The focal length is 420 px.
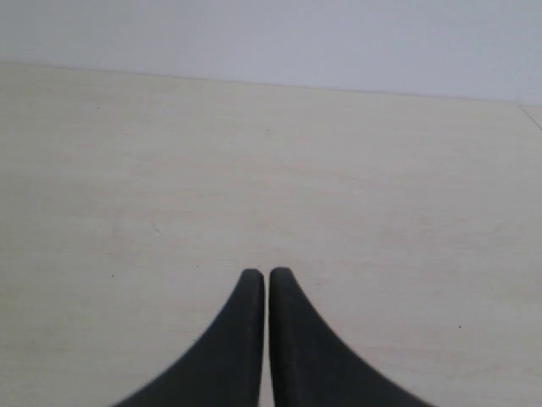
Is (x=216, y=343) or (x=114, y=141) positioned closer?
(x=216, y=343)

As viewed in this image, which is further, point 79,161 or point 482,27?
point 482,27

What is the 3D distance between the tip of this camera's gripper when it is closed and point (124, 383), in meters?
0.183

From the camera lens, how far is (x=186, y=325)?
0.957 ft

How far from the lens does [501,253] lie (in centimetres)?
37.3

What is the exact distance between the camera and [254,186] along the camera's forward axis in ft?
1.412

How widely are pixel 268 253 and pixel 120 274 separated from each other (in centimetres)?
11.8

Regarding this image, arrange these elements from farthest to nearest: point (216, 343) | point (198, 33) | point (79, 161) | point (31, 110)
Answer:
point (198, 33) > point (31, 110) > point (79, 161) > point (216, 343)

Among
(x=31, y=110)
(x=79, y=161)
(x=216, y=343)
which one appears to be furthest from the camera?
(x=31, y=110)

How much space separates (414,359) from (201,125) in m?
0.366

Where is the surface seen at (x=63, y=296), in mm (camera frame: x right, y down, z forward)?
(-149, 80, 304)

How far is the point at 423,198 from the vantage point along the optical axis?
43.2cm

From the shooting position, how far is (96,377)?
0.843 ft

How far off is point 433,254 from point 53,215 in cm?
33.5

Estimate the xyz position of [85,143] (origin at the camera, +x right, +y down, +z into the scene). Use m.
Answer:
(-0.209, -0.048, 0.475)

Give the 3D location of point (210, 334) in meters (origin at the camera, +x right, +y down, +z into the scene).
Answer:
(-0.012, 0.029, 0.082)

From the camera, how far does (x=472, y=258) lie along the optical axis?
0.365 meters

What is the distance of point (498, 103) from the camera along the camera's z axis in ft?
2.143

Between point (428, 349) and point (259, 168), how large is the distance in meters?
0.247

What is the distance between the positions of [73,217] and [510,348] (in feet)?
1.184

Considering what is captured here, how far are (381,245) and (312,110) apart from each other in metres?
0.273

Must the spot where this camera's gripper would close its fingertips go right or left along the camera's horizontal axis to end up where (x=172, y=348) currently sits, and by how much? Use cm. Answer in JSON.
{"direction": "left", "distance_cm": 6.4}

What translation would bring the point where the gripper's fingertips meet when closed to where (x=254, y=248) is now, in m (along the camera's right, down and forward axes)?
(-0.013, 0.021, 0.237)

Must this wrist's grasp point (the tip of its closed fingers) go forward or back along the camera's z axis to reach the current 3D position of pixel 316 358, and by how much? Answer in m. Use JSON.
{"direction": "back", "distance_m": 0.047}

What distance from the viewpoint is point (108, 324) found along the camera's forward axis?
288mm

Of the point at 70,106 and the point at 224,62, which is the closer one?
the point at 70,106

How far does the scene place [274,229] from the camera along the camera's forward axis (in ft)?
1.241
